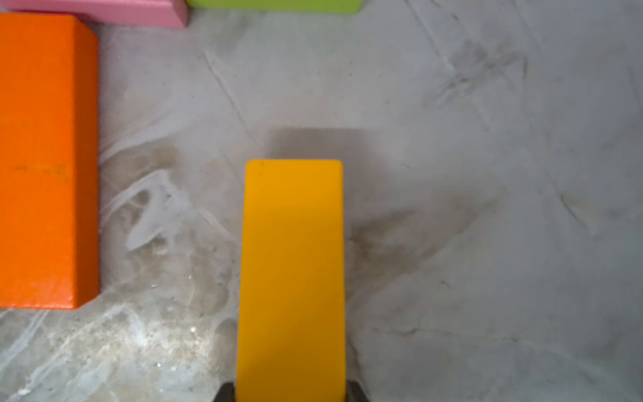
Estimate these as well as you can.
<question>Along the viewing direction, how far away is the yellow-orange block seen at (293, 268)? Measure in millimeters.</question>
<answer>Close to 90 mm.</answer>
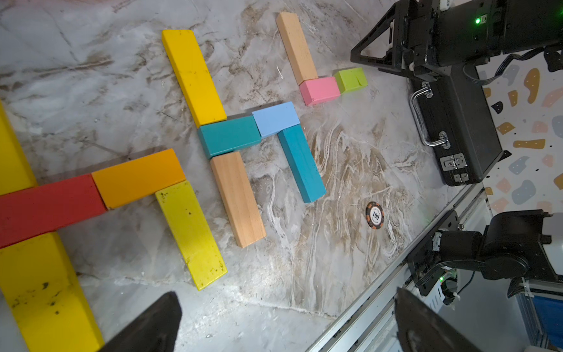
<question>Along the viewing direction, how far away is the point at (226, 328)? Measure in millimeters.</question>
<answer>Close to 208 mm.</answer>
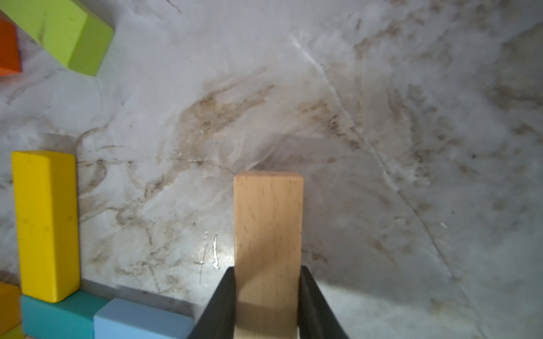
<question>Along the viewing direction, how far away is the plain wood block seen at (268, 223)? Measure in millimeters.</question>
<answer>Close to 81 mm.</answer>
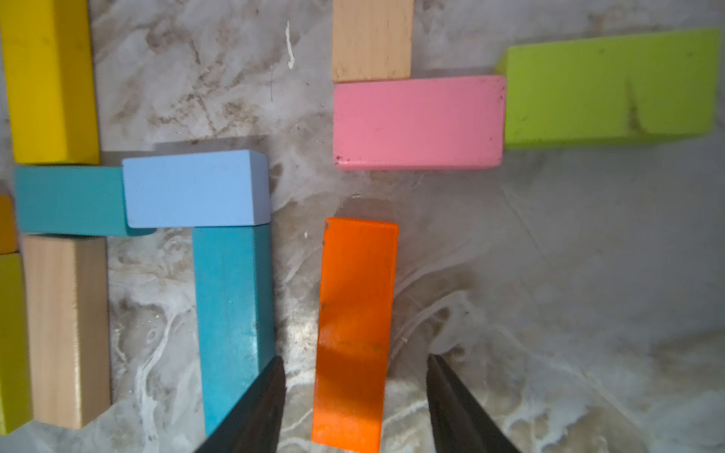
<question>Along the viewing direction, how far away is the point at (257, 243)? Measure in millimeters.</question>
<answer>Close to 106 mm.</answer>
